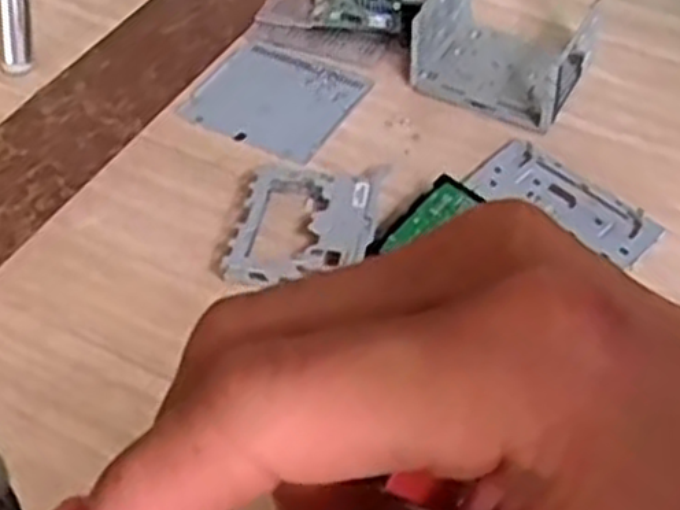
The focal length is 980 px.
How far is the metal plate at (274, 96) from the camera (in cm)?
112.7
